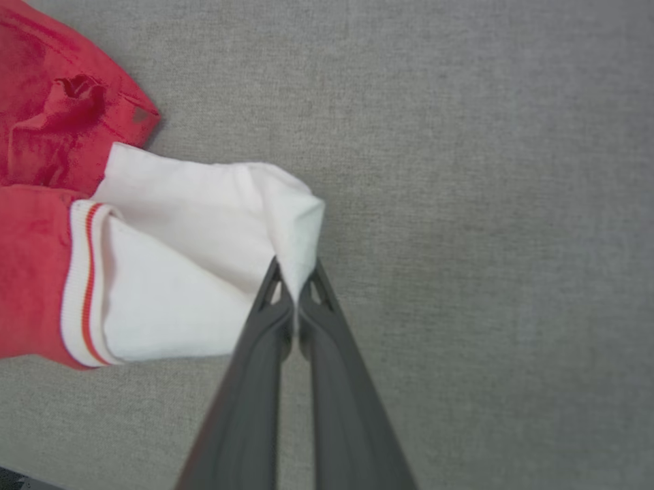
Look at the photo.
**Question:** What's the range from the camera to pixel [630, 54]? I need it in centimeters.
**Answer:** 15.3 centimeters.

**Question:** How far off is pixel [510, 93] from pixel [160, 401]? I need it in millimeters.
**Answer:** 218 millimeters.

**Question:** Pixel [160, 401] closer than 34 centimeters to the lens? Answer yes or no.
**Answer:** Yes.

